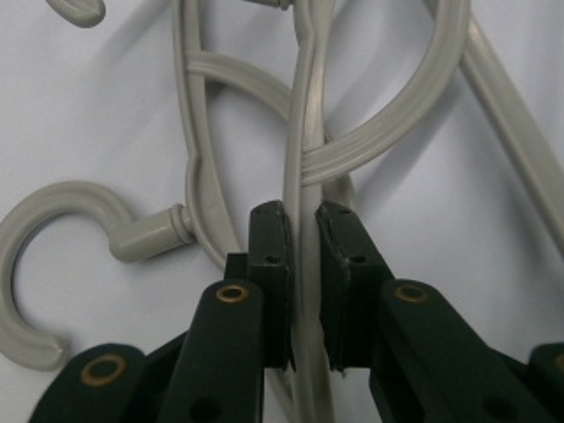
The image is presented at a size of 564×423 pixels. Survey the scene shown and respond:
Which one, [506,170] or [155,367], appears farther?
[506,170]

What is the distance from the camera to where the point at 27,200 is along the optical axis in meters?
0.138

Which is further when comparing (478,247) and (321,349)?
(478,247)

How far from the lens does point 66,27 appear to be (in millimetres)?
160

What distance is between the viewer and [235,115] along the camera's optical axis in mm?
143

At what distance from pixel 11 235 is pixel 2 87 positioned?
0.222ft

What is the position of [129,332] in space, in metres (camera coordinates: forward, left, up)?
(0.126, 0.052, -0.041)

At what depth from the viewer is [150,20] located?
0.517 ft

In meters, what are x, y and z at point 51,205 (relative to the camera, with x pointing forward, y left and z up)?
(0.136, 0.085, 0.002)

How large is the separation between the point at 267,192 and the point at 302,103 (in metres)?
0.045

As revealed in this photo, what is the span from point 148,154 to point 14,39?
0.290 feet

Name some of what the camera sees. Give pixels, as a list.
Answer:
- pale grey moulded-plastic clothes hanger (302, 133)

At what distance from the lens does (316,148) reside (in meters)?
0.095

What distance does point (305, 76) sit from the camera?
0.321 feet

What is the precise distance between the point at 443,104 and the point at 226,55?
0.080 m

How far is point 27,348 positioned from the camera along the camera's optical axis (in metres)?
0.124

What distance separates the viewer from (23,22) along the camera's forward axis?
16.3cm

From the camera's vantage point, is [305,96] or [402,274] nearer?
[305,96]
